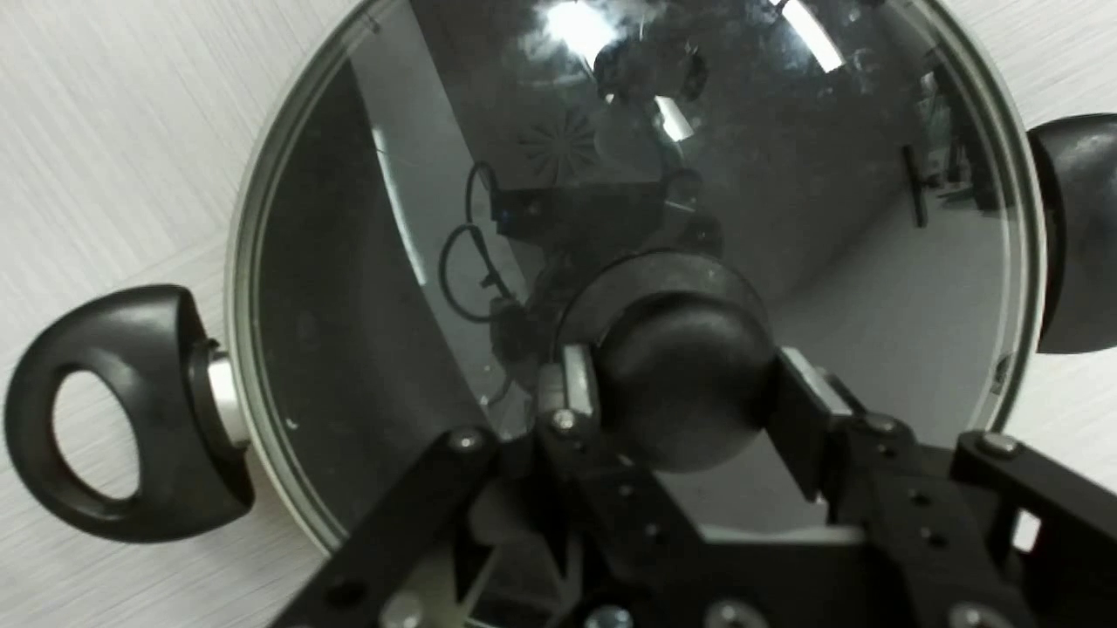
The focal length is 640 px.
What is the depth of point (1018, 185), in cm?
20.5
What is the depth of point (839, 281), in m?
0.21
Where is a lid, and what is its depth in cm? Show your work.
Position in the image: (517, 140)
Opposite edges: (231, 294), (1029, 162)
Size in the image = sqrt((1029 - 231)**2 + (294 - 162)**2) = 809 px
Physical size ~ 25.7 cm
Distance from the camera = focal length * physical size / size in the image = 640 * 25.7 / 809 = 20.3 cm
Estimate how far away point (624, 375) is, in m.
0.16
